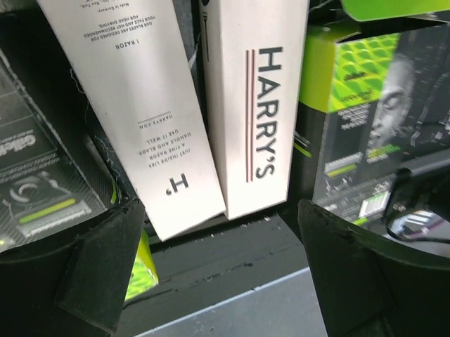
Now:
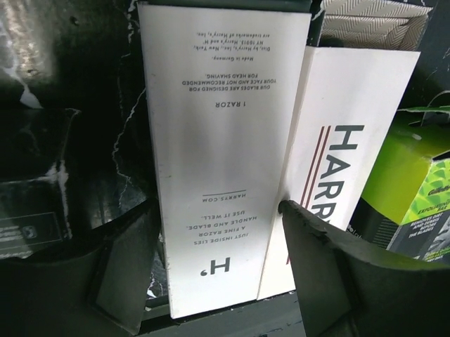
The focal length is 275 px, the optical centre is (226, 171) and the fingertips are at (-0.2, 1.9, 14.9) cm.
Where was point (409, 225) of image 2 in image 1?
[337, 114]
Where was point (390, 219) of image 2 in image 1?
[319, 110]
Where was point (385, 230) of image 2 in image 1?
[318, 122]
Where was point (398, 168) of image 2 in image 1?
[316, 60]
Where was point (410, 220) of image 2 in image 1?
[336, 108]
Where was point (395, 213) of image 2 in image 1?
[321, 102]
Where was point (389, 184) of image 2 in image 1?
[313, 78]
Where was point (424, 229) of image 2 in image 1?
[355, 120]
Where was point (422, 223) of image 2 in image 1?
[351, 113]
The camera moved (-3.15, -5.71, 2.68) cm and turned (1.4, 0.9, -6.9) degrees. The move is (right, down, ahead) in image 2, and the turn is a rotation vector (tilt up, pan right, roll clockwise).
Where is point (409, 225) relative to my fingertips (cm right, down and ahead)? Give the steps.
Same point in image 1: (337, 114)
Lens distortion: small
With the camera's turn undone = (337, 114) rotated by (-1.4, -0.9, 6.9) degrees = (337, 135)
Shift in y = 135 - 225 = -90 px
Pixels from centre = 135 - 171 = -36 px
Depth = (focal length * move down - pixels from centre * move ahead) / shift = (275 * (-5.71) - (-36) * 2.68) / (-90) = (-1570.25 - (-96.48)) / (-90) = -1473.77 / (-90) = 16.4 cm
Right of the camera ≈ 11.1 cm
Down from the camera ≈ 3.3 cm
From the fingertips = (right, down, depth) - fingertips = (11.1, 3.3, 16.4) - (-0.2, 1.9, 14.9) = (11.3, 1.4, 1.5) cm
Between the fingers? no
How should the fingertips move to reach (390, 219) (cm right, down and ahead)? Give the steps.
Same point in image 1: (319, 110)
Lens distortion: small
With the camera's turn undone = (319, 110) rotated by (-1.4, -0.9, 6.9) degrees = (320, 129)
Shift in y = 129 - 219 = -90 px
Pixels from centre = 129 - 171 = -42 px
Depth = (focal length * move down - pixels from centre * move ahead) / shift = (275 * (-5.71) - (-42) * 2.68) / (-90) = (-1570.25 - (-112.56)) / (-90) = -1457.69 / (-90) = 16.2 cm
Right of the camera ≈ 9.8 cm
Down from the camera ≈ 2.9 cm
From the fingertips = (right, down, depth) - fingertips = (9.8, 2.9, 16.2) - (-0.2, 1.9, 14.9) = (10.0, 1.0, 1.3) cm
Between the fingers? no
